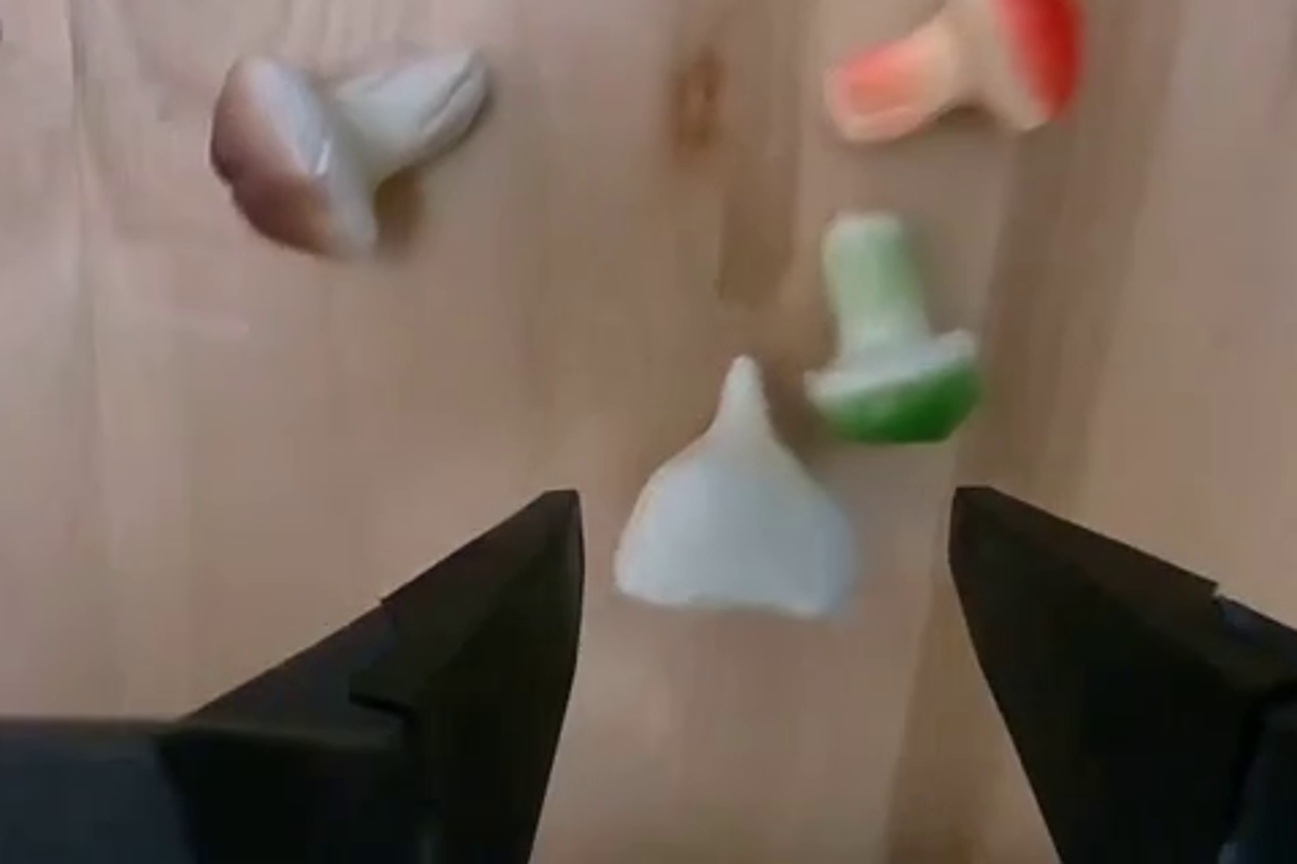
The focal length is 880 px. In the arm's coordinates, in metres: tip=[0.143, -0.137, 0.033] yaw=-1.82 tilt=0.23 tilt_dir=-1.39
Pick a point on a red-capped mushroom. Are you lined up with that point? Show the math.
Red-capped mushroom: pixel (995, 50)
Where the gripper would land: (726, 488)
Offset right in the image ≈ 0.036 m
Offset up in the image ≈ 0.060 m
Image right, in the arm's axes = (cos(yaw), sin(yaw)) = (cos(-1.82), sin(-1.82)) = (-0.247, -0.969)
Image up, in the arm's axes = (-sin(yaw), cos(yaw)) = (0.969, -0.247)
Move = offset right · image right + offset up · image up = 0.036 · (-0.247, -0.969) + 0.060 · (0.969, -0.247) = (0.049, -0.050) m
Goal = tip + move = (0.143, -0.137) + (0.049, -0.050) = (0.192, -0.187) m
Distance to move = √(0.049² + (-0.050)²) = 0.070 m
Lined up (within 0.02 m)? 0.070 ≥ 0.02, so no
